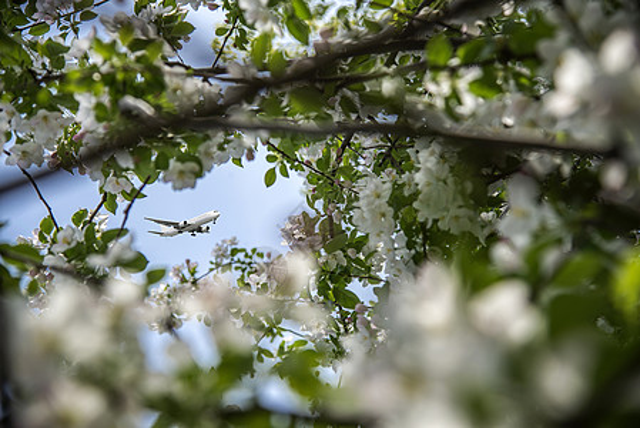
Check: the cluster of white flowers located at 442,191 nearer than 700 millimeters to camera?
No.
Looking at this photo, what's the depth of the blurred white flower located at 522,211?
658 millimeters.
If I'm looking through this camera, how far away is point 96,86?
873 millimeters.
